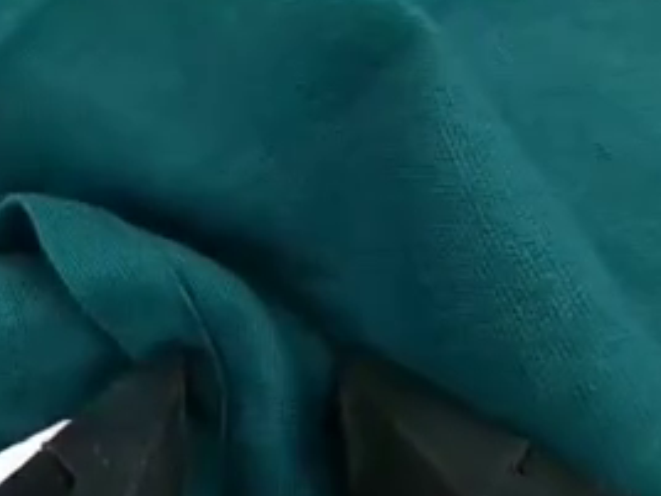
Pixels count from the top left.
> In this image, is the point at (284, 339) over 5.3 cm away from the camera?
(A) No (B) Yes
B
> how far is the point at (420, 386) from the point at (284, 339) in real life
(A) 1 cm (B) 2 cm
B
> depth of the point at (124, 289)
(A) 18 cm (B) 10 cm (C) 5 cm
B
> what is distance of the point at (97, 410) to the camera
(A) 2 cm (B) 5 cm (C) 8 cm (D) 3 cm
C
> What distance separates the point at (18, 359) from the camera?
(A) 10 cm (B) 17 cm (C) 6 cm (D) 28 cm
A
